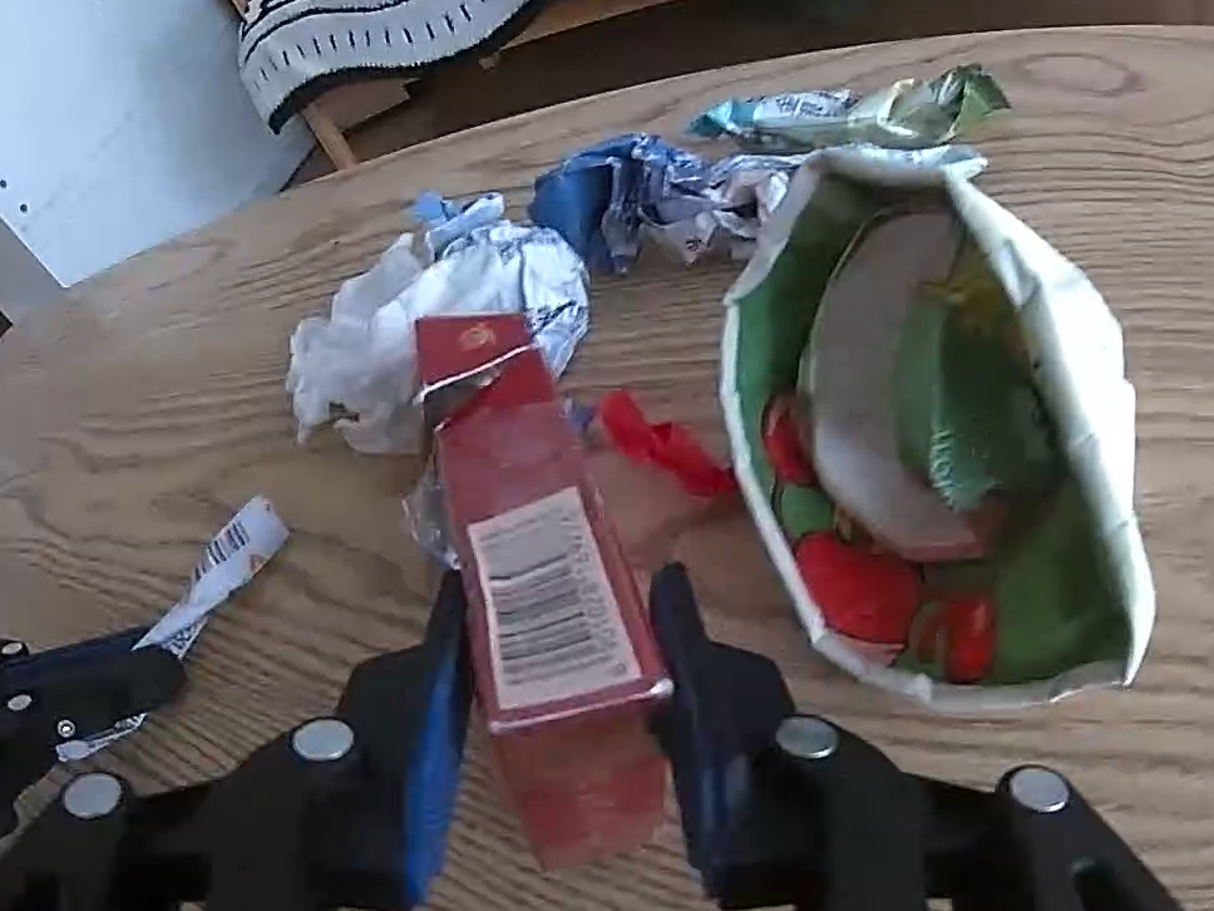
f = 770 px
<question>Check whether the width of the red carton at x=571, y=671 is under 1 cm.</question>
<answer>No.</answer>
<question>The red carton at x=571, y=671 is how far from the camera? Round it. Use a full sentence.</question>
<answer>The red carton at x=571, y=671 appears at a camera distance of 9 cm.</answer>
